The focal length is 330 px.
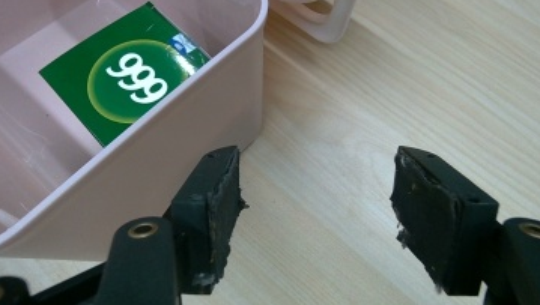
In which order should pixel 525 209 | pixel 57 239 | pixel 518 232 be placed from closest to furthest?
pixel 518 232, pixel 57 239, pixel 525 209

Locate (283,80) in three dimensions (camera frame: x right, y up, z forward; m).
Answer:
(0.012, 0.061, 0.275)

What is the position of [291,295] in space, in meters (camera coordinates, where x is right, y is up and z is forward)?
(0.014, -0.095, 0.217)

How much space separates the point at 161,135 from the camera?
0.14 metres

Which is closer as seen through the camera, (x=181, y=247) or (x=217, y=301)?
(x=181, y=247)

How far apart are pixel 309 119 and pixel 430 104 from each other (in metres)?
0.10

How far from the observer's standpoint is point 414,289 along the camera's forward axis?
0.715 feet

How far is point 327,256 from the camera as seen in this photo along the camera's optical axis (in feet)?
0.74

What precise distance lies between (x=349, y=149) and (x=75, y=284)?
216 millimetres

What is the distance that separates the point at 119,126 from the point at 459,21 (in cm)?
31.0

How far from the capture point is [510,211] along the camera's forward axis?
0.24 metres

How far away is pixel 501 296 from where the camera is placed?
0.06 m

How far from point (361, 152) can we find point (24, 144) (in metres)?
0.25

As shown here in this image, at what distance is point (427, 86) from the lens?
27.5cm

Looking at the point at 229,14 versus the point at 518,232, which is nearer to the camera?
the point at 518,232

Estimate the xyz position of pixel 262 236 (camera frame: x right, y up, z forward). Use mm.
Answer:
(-5, -59, 231)

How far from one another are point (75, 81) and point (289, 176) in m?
0.15

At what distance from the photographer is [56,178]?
0.24 metres

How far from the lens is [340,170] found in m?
0.25

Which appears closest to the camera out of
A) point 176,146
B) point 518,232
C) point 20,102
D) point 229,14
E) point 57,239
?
point 518,232

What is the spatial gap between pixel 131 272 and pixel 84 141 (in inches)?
9.00

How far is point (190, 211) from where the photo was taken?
7.1 centimetres

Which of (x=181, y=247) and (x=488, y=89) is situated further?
(x=488, y=89)
